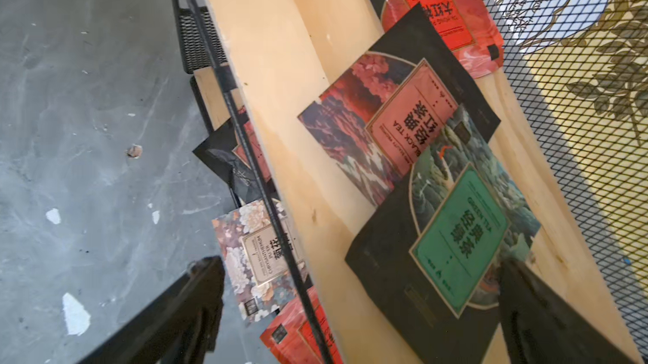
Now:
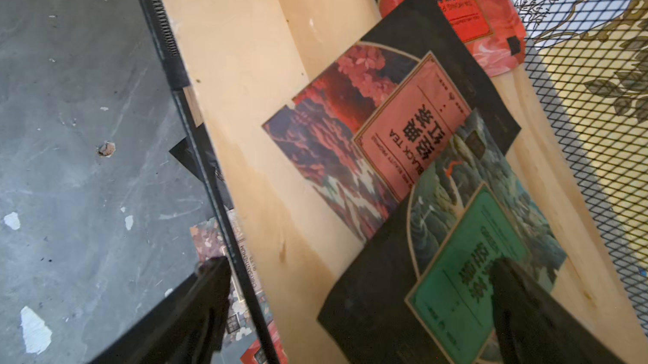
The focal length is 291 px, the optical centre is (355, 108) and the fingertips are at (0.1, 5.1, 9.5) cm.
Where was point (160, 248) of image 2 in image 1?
[184, 240]
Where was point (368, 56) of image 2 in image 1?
[375, 62]
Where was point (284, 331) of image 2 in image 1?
[318, 277]
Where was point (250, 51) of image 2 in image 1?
[283, 60]
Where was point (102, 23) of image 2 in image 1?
[127, 38]
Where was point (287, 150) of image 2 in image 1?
[316, 135]
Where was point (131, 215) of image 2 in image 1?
[158, 210]
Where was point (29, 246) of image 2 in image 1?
[69, 238]
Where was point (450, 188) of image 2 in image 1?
[442, 166]
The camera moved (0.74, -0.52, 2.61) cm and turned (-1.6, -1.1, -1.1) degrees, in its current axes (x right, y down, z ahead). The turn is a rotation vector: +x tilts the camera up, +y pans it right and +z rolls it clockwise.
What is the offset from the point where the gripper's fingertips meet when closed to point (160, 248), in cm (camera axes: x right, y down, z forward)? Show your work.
In image 1: (184, 240)
Lens distortion: small
Corrected for the turn = (184, 240) rotated by (1.6, 1.1, 1.1) degrees = (191, 226)
Shift in x = 191 − 160 = 31 px
Pixels from centre = 191 − 355 = -164 px
Depth = (focal length × move right − pixels from centre × move ahead) ÷ shift = (291 × 0.74 − (-164) × 2.61) ÷ 31 = (215.34 − (-428.04)) ÷ 31 = 643.38 ÷ 31 = 20.8 cm
Right of the camera ≈ -14.1 cm
Down from the camera ≈ 9.4 cm
From the fingertips = (right, down, depth) − fingertips = (-14.1, 9.4, 20.8) − (0.1, 5.1, 9.5) = (-14.2, 4.3, 11.3) cm
If I closed now, would that point be between the fingertips? no
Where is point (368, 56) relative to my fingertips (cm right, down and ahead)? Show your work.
In image 1: (375, 62)
Lens distortion: small
Corrected for the turn = (375, 62) rotated by (1.6, 1.1, 1.1) degrees = (382, 54)
Shift in x = 382 − 368 = 14 px
Pixels from centre = 382 − 355 = 27 px
Depth = (focal length × move right − pixels from centre × move ahead) ÷ shift = (291 × 0.74 − 27 × 2.61) ÷ 14 = (215.34 − 70.47) ÷ 14 = 144.87 ÷ 14 = 10.3 cm
Right of the camera = (x − centre x) × depth ÷ focal length = (368 − 355) × 10.3 ÷ 291 = 0.5 cm
Down from the camera = (y − centre y) × depth ÷ focal length = (56 − 108) × 10.3 ÷ 291 = -1.8 cm
From the fingertips = (right, down, depth) − fingertips = (0.5, -1.8, 10.3) − (0.1, 5.1, 9.5) = (0.4, -6.9, 0.8) cm
If I closed now, would that point be between the fingertips? no
